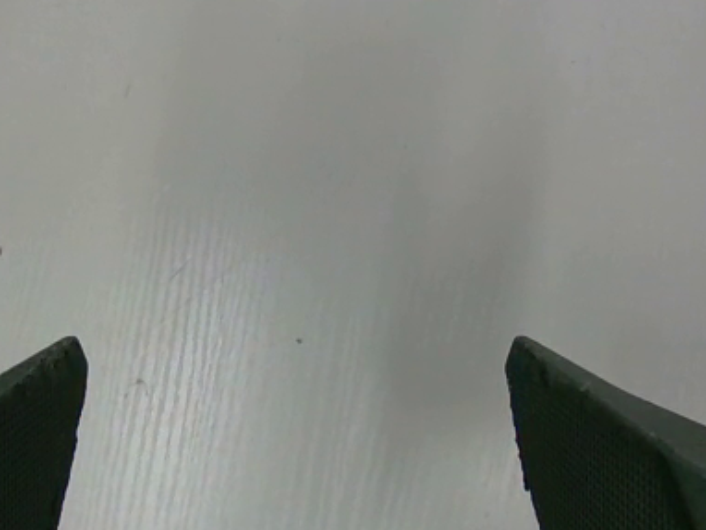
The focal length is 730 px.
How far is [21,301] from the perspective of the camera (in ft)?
0.957

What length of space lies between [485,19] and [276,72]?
0.276 feet

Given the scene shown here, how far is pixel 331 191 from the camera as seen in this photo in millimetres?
283

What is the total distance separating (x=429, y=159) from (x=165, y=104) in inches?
4.33

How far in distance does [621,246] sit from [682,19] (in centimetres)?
8.8

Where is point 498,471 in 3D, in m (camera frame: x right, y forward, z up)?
(0.053, 0.269, -0.076)

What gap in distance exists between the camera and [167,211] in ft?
0.947

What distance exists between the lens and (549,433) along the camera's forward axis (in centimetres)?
12.5

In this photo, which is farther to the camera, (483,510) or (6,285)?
(6,285)

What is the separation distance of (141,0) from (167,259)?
11.0 cm

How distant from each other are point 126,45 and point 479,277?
173 millimetres

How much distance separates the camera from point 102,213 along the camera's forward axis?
291 millimetres

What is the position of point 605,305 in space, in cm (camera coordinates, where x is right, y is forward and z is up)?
(9.1, 27.0, -1.5)

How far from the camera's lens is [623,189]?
27.2 cm

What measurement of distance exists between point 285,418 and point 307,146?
0.348 ft

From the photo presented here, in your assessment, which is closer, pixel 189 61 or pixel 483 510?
pixel 483 510

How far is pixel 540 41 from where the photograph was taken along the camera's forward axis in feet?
0.916

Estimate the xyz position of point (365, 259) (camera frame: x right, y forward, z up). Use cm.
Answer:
(0.4, 27.9, 0.2)

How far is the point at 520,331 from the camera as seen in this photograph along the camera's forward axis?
0.892ft

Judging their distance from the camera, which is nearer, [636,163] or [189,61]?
[636,163]

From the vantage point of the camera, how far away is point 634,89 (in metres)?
0.274
